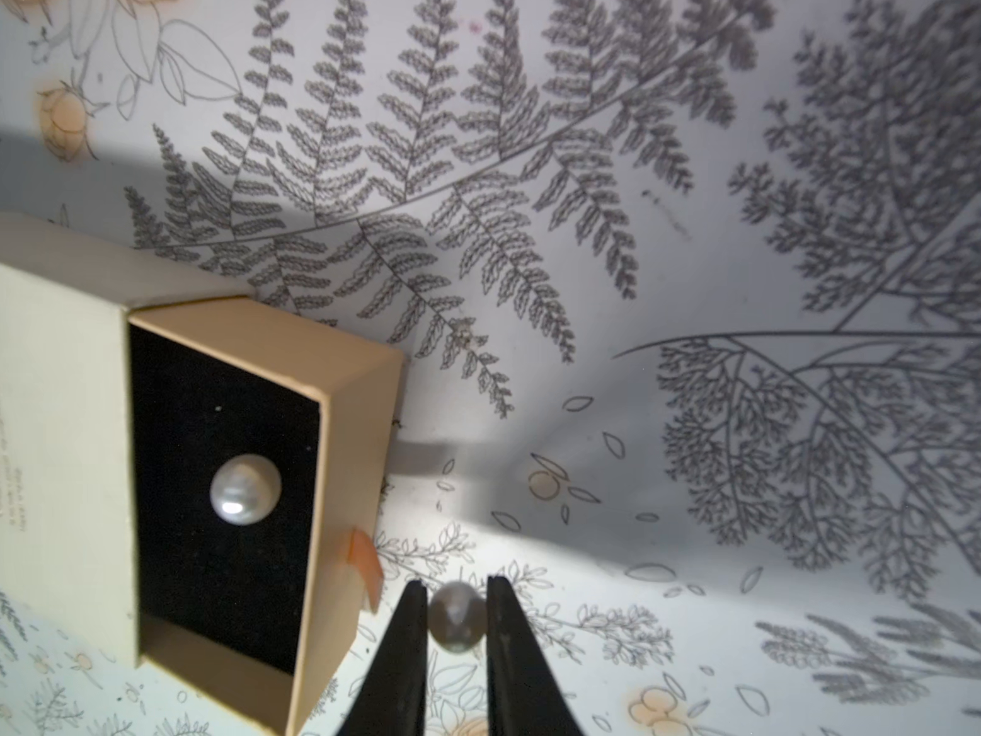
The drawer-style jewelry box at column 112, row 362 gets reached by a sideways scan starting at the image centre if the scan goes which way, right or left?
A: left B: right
A
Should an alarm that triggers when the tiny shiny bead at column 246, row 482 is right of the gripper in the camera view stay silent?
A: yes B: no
A
